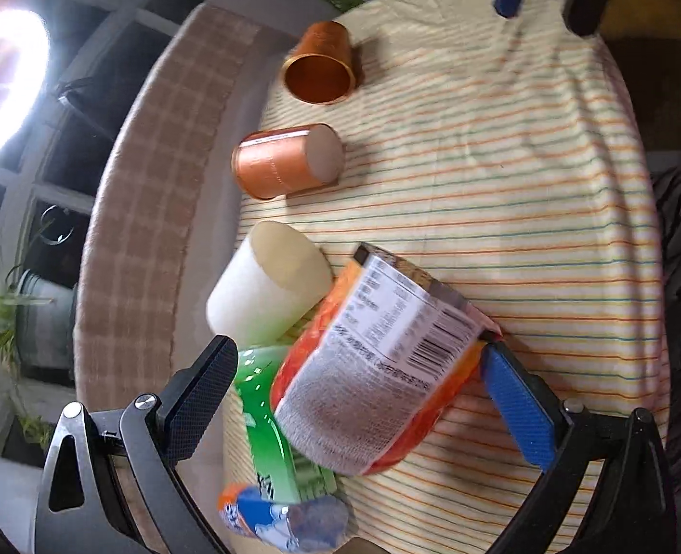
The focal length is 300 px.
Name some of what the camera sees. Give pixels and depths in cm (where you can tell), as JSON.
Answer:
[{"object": "copper cup", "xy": [320, 65], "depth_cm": 26.1}, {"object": "green bottle", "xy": [276, 435]}, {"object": "white cup", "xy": [267, 284], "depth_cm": 18.8}, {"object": "blue-labelled bottle", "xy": [281, 517]}, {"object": "orange-labelled plastic cup", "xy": [277, 164], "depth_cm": 23.0}]

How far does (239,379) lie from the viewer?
19.4 centimetres

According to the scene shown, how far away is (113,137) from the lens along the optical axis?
31.05 inches

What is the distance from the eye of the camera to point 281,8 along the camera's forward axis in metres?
0.421

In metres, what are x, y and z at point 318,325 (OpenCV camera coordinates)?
(-0.010, 0.021, 0.128)

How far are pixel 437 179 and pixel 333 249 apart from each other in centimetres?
10.0

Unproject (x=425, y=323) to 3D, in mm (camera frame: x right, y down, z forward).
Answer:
(29, 16, 100)

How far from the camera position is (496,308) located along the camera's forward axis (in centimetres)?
14.7

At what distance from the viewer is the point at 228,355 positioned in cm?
10.4

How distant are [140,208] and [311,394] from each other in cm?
31.5

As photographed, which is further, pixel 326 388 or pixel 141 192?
pixel 141 192

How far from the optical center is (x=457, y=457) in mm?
143

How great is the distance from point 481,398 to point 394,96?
0.795 feet

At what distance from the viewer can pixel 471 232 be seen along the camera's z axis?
164 millimetres

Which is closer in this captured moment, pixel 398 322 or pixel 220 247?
pixel 398 322

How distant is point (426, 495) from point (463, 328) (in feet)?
0.438

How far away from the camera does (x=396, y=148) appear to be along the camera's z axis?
0.696ft

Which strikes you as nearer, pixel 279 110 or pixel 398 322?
pixel 398 322
